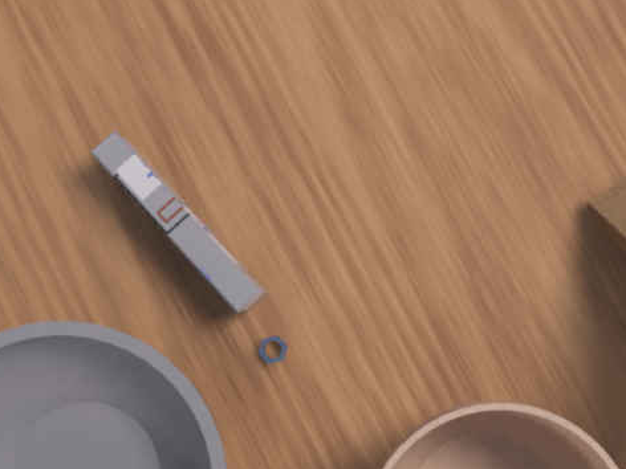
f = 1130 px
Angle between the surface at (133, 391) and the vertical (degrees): 47 deg
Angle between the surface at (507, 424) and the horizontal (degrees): 66 deg
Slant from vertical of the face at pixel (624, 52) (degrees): 90 deg
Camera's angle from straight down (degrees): 6 deg
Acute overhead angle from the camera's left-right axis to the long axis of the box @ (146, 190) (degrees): 48 deg
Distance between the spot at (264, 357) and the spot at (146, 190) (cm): 8 cm
